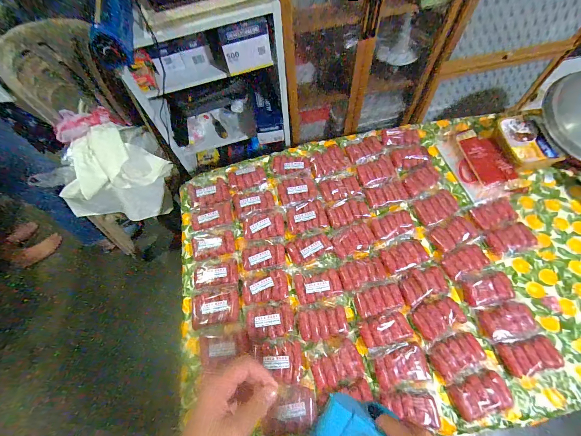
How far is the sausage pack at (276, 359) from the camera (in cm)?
70.0
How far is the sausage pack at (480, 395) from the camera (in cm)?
64.2
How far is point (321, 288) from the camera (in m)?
0.76
